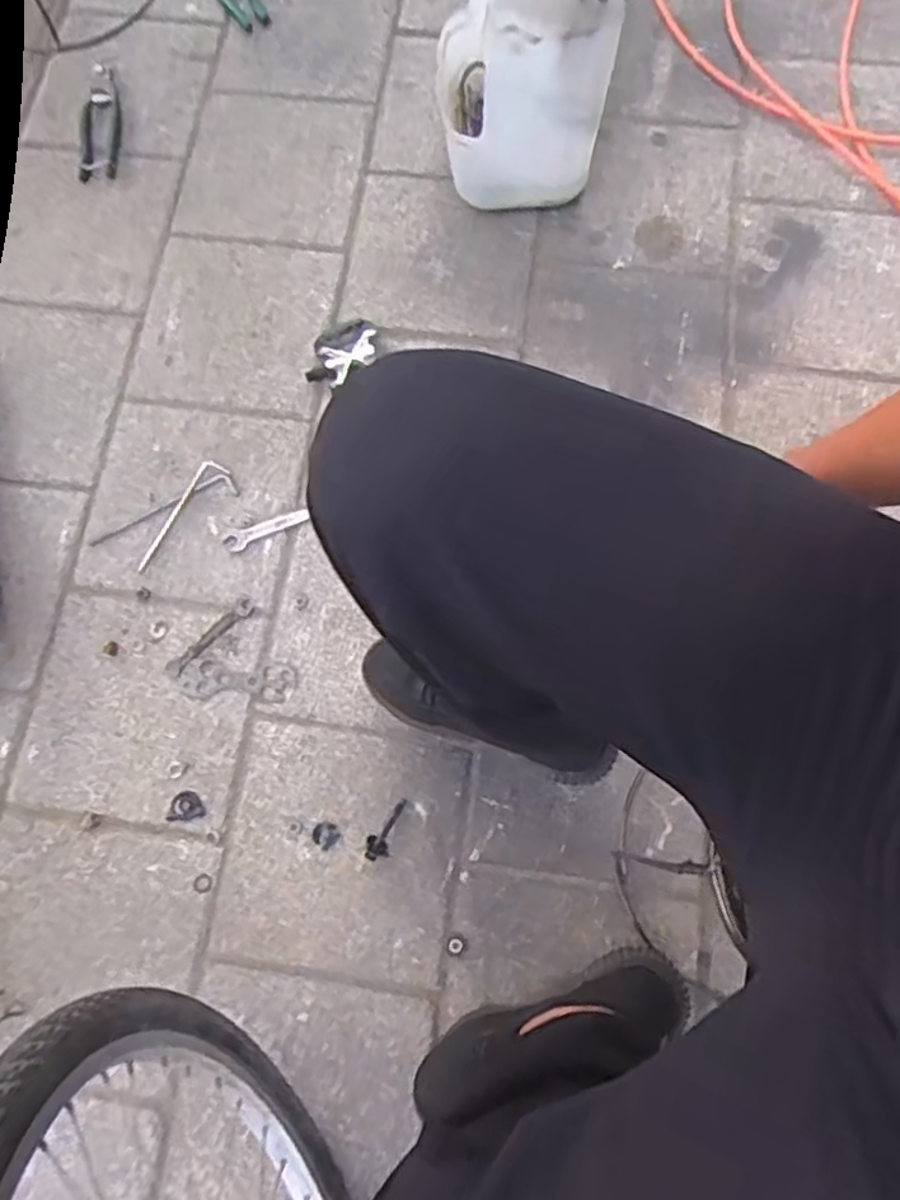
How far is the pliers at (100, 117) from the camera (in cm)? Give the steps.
Edge pixels: (103, 65), (99, 175)
True size across the view ≈ 15.5 cm
Apparent size = √((103 - 99)² + (175 - 65)²) = 110 px
Focal length ≈ 760 px
Distance = focal length · true size / apparent size = 760 · 15.5 / 110 = 107.1 cm
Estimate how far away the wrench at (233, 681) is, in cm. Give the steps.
Edge pixels: (172, 677), (296, 684)
True size across the view ≈ 14.0 cm
Apparent size = √((296 - 172)² + (684 - 677)²) = 124 px
Distance = focal length · true size / apparent size = 760 · 14.0 / 124 = 85.8 cm
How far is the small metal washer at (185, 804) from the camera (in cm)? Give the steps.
Edge pixels: (166, 813), (206, 813)
True size across the view ≈ 4.3 cm
Apparent size = 206 - 166 = 40 px
Distance = focal length · true size / apparent size = 760 · 4.3 / 40 = 81.7 cm
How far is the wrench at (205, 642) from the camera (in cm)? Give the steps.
Edge pixels: (168, 672), (252, 602)
True size across the view ≈ 12.5 cm
Apparent size = √((252 - 168)² + (672 - 602)²) = 109 px
Distance = focal length · true size / apparent size = 760 · 12.5 / 109 = 87.2 cm
